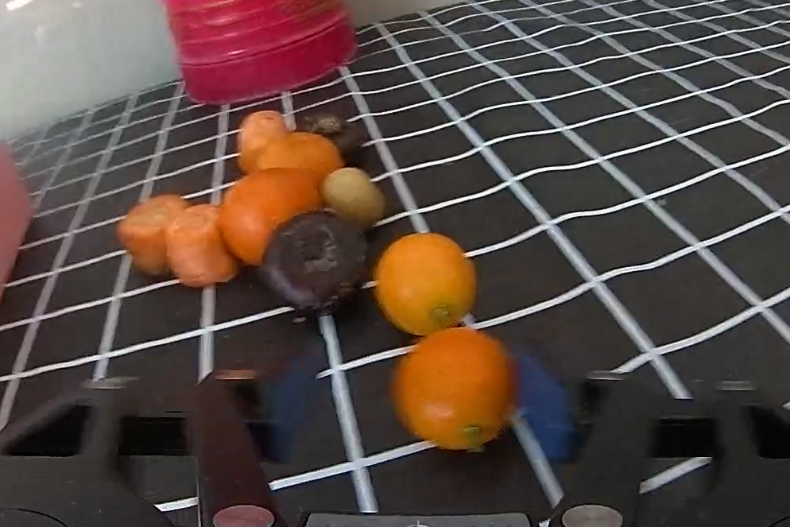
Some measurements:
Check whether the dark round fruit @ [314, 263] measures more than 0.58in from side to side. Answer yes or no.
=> Yes
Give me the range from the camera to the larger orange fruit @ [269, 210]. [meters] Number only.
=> 0.217
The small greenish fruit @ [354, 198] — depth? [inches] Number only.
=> 9.3
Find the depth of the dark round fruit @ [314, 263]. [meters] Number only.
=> 0.199
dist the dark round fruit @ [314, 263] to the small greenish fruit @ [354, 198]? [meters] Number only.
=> 0.045
